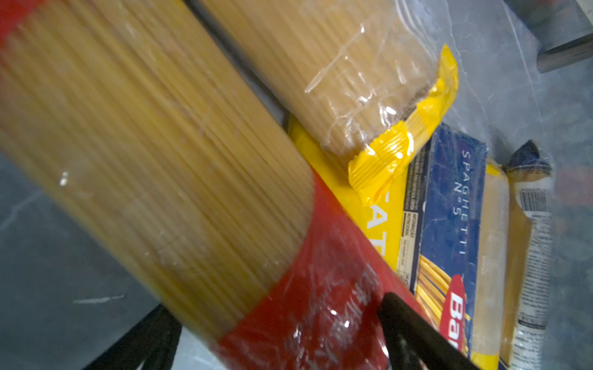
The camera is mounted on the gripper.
What is the distance between the surface at (464, 194) and the surface at (490, 190), measured point to point? Roughly is fine. Reply in plain English.
Best guess: 2 in.
Can you see whether the surface at (279, 85) or the surface at (464, 194) is farther from the camera? Reply in plain English.
The surface at (464, 194) is farther.
Which is at a greater distance from the camera, the surface at (490, 190) or the surface at (442, 270)? Reply in plain English.
I'd go with the surface at (490, 190).
Pick the nearer of the surface at (42, 80) and the surface at (505, 105). Reply in plain English.
The surface at (42, 80) is nearer the lens.
i need the depth for the surface at (201, 183)
Roughly is fine. Reply in plain English.
Roughly 3 in.
The surface at (201, 183) and the surface at (279, 85): distance? Roughly is fine. Reply in plain English.
Around 2 in.
Please compute the straight-line distance between the surface at (505, 105) and the surface at (442, 270). Roughly is fine. Reply in plain English.
Around 9 in.
